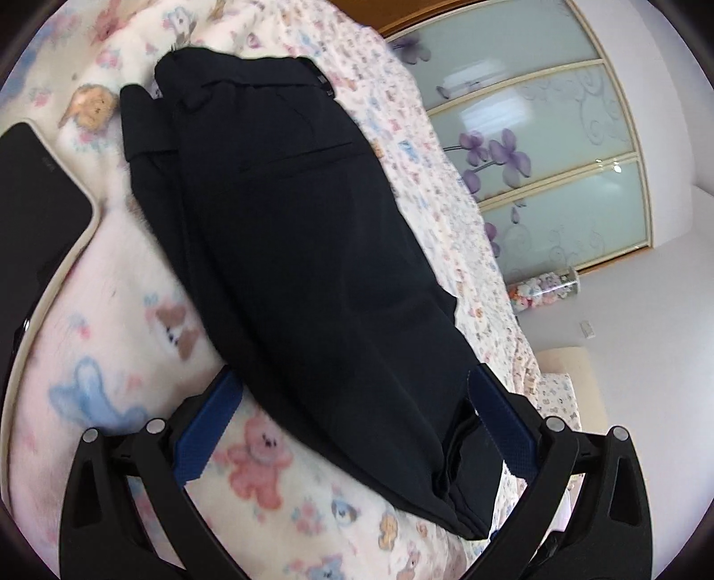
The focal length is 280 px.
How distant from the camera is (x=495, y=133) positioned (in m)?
1.630

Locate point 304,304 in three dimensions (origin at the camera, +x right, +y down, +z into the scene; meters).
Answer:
(-0.024, 0.006, 0.125)

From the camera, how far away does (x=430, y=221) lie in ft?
1.508

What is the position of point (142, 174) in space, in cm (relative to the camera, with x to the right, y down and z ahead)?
(-8.7, -4.8, 7.8)

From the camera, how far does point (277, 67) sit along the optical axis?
5.38 inches

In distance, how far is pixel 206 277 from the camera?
0.094 m

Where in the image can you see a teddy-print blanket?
(112, 312)

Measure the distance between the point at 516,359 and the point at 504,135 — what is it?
1.628 metres

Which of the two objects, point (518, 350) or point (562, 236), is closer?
point (518, 350)

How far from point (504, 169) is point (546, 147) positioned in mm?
436

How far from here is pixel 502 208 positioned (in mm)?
1929

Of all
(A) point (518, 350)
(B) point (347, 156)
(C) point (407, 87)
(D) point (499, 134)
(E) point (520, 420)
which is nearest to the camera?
(E) point (520, 420)

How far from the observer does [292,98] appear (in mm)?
140

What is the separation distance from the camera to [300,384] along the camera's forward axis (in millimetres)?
117

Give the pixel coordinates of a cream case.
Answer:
[31, 210]

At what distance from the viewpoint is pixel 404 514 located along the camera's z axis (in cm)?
16.7

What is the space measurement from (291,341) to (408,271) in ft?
0.474

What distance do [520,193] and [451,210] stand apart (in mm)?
1505

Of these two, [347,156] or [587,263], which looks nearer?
[347,156]
